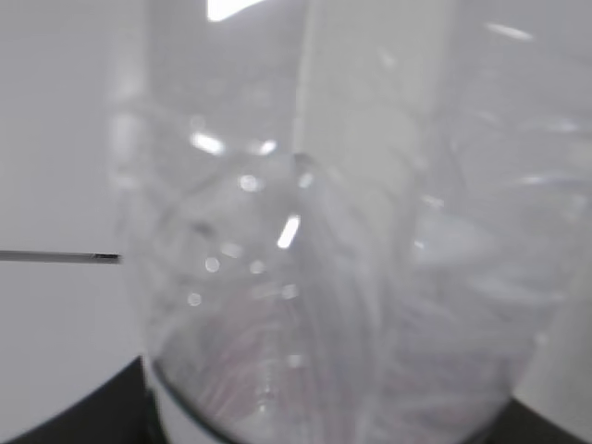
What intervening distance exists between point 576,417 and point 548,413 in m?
0.020

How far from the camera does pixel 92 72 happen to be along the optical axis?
34.8 cm

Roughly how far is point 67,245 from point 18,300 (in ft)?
0.182

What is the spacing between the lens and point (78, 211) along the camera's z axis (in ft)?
1.152

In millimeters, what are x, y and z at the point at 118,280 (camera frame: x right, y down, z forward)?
(-140, 59, 362)

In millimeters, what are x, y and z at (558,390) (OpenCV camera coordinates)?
(128, 90, 223)

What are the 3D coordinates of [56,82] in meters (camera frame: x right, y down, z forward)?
(-0.179, -0.093, 0.344)

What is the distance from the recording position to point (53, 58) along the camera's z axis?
1.122 feet

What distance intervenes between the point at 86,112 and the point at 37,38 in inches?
2.47

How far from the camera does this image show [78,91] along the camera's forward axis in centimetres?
34.7

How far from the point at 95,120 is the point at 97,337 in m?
0.169

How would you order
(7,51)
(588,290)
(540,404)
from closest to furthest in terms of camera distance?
(588,290) < (540,404) < (7,51)

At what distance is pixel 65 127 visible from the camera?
34.6 cm

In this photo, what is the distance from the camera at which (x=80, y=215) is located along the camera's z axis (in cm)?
35.2

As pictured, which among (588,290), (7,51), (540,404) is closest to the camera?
(588,290)

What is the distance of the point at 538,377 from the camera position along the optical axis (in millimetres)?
238

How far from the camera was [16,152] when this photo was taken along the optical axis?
344 mm

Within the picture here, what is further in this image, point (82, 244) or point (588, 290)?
point (82, 244)

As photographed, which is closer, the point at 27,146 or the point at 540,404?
the point at 540,404

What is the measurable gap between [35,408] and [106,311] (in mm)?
91

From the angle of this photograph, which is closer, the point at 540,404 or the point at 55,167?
the point at 540,404

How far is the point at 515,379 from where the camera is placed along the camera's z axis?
0.249 meters

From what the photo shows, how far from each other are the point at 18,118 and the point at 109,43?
8.8 cm
